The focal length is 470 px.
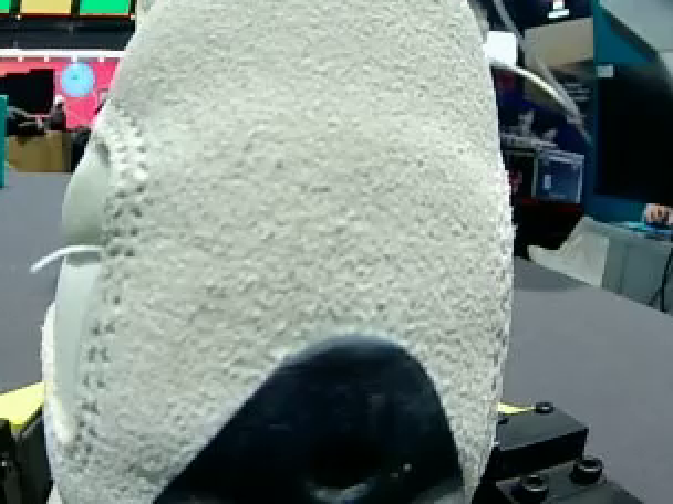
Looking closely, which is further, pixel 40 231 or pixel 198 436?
pixel 40 231

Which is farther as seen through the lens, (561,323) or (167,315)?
(561,323)

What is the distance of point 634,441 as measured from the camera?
148mm

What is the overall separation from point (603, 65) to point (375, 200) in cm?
139.2

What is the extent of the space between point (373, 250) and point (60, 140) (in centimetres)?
387.6

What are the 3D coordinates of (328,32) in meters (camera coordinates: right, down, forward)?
(0.000, -0.031, 0.061)

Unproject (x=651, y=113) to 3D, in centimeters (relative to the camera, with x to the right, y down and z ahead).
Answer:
(85.5, -33.6, 99.7)

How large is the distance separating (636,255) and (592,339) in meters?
0.930

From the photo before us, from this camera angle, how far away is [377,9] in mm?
63

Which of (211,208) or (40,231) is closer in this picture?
(211,208)

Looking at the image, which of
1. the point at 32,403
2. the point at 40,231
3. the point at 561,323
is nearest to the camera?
the point at 32,403

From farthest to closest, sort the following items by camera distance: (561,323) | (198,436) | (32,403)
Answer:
(561,323) → (32,403) → (198,436)

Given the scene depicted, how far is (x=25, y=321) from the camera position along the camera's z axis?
0.628ft

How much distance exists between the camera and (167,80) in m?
0.057

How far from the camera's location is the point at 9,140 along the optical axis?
253.0 centimetres

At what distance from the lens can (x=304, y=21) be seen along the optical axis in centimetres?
6.0

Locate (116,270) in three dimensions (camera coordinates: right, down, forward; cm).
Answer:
(-2.7, 0.3, 5.3)

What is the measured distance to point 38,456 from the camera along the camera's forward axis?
7.2cm

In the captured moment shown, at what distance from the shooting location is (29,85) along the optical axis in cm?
370.1

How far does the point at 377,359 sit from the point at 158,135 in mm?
39

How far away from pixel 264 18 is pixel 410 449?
2.34 inches

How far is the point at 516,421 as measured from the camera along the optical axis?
85mm

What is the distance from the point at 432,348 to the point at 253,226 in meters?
0.027
